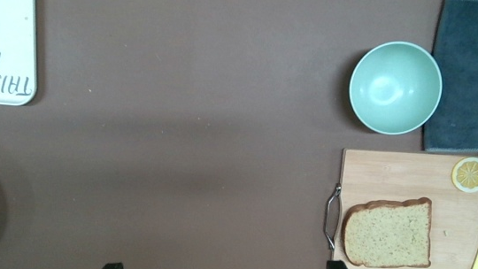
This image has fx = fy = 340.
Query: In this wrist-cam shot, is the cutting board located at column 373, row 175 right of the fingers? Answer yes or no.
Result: yes
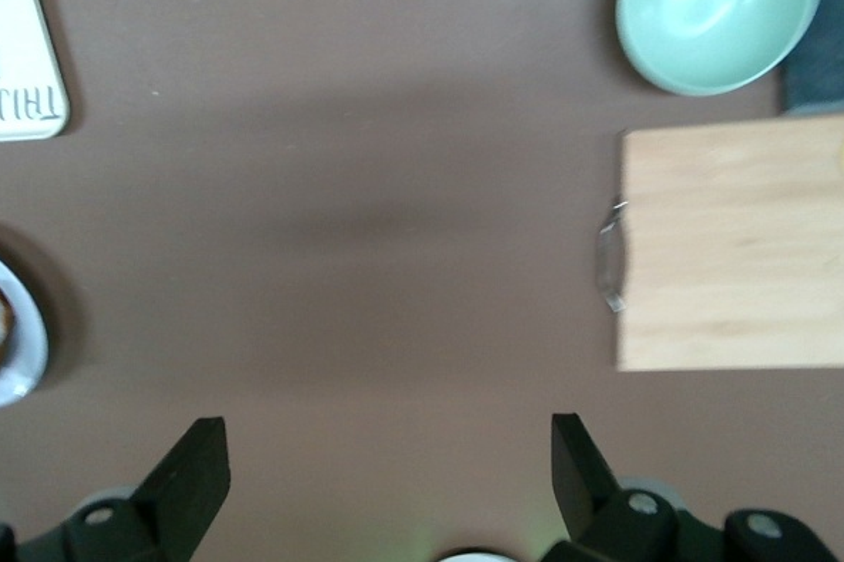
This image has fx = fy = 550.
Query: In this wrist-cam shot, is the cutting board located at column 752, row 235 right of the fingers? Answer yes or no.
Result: yes
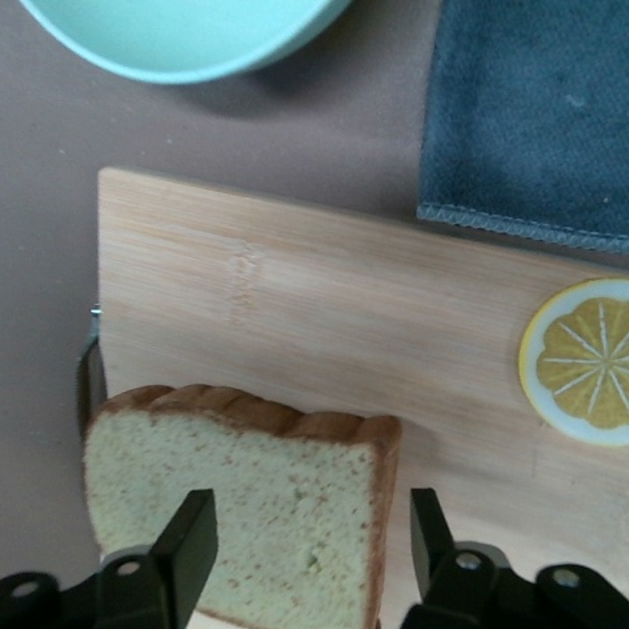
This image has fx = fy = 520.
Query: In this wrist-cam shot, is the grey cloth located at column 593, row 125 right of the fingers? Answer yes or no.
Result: yes
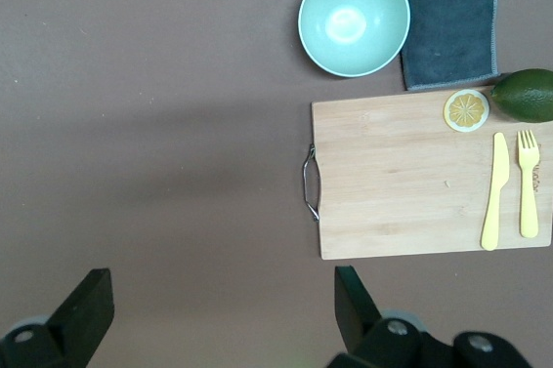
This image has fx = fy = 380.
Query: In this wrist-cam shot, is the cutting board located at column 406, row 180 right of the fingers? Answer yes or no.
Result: yes
